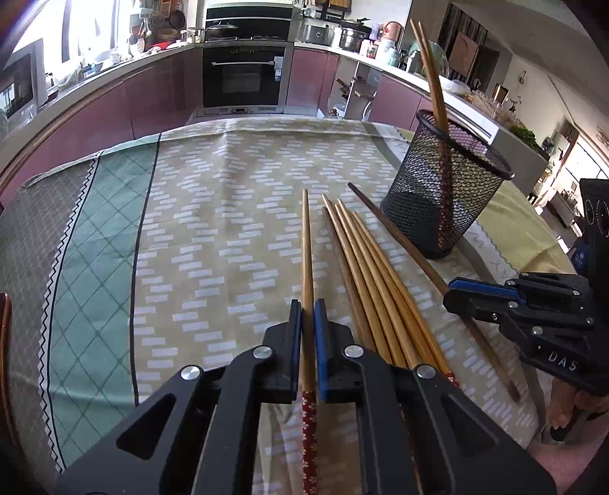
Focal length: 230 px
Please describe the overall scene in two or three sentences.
A black gripper reaches over a table covered with a patterned cloth, on which several wooden chopsticks lie beside a black mesh holder containing more of them. A second black gripper and part of a person's hand are visible on the right. Behind the table is a kitchen with purple cabinets, pale countertops and a built-in oven.
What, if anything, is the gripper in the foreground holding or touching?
The gripper has a single wooden chopstick between its jaws.
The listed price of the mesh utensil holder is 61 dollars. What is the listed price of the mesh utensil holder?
61 dollars
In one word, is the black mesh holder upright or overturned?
Upright
the spot at pixel (402, 89) vs the oven at (244, 76), which is further away
Comparing the spot at pixel (402, 89) with the oven at (244, 76), the object at greater depth is the oven at (244, 76).
